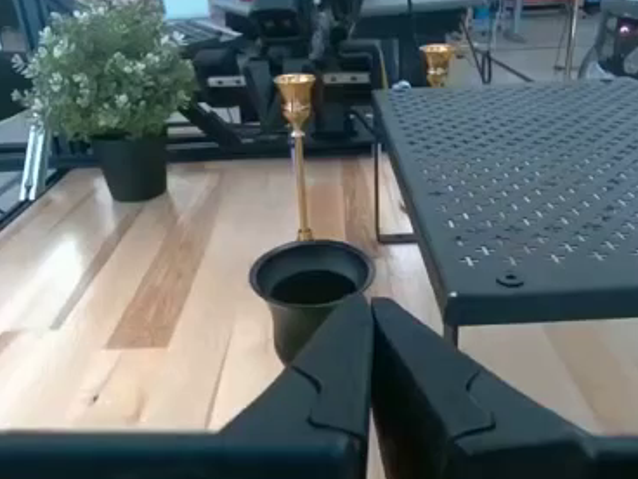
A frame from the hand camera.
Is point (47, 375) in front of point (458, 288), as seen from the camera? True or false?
False
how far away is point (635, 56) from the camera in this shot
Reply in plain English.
Depth: 335.5 cm.
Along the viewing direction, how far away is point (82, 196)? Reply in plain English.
67.3 cm or so.
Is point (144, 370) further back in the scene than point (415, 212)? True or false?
True
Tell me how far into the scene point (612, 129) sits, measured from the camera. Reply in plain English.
Its depth is about 35.1 cm.
